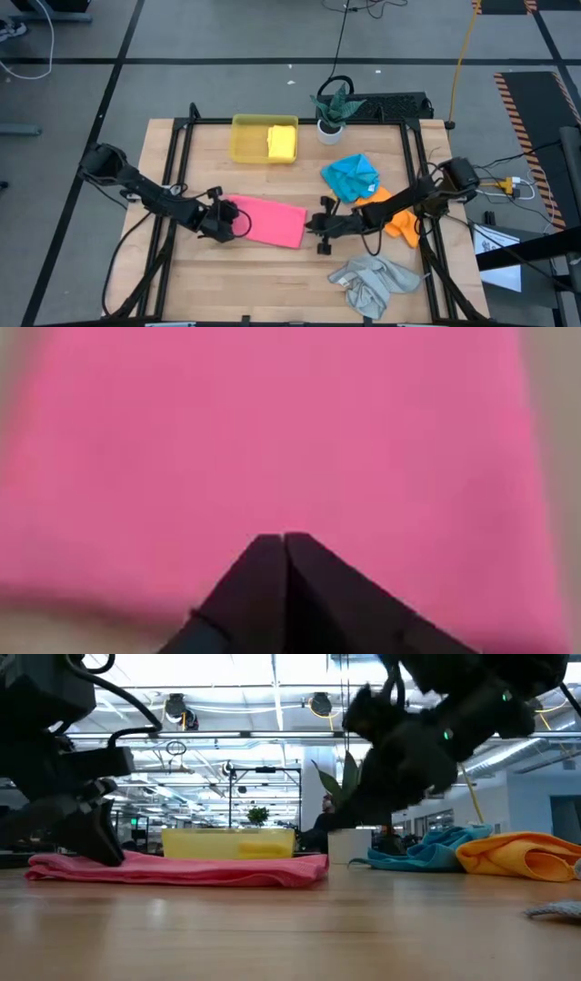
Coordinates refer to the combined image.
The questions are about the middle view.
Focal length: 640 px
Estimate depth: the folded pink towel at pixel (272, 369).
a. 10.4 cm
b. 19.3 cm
b
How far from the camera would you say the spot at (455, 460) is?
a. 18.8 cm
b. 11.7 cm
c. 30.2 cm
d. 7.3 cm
a
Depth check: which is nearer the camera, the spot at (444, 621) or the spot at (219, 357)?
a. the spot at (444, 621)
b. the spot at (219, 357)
a
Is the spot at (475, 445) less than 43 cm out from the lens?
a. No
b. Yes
b
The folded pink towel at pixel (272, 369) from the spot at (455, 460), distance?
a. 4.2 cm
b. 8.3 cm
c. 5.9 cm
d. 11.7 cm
c
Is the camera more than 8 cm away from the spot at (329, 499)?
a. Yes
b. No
a
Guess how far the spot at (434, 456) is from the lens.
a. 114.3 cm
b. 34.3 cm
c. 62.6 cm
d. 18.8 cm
d
